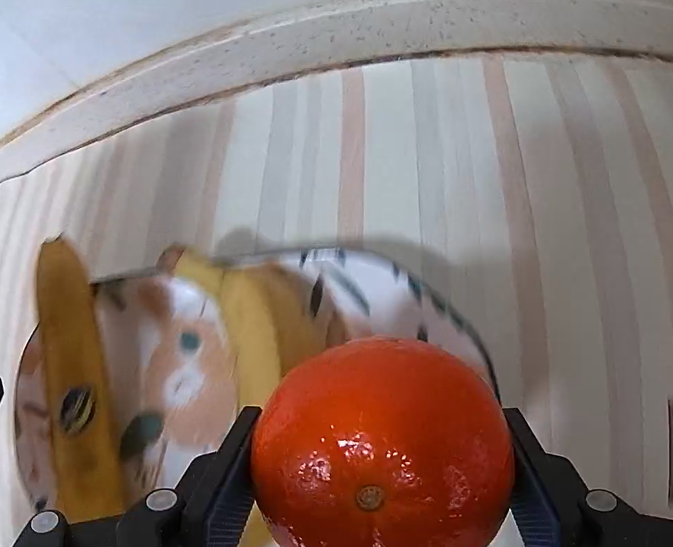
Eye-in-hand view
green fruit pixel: Green fruit not visible.
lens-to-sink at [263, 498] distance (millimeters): No sink in this image.
camera depth of the surface at [512, 395] (millimeters): 162
plate position in the image: [439, 311]
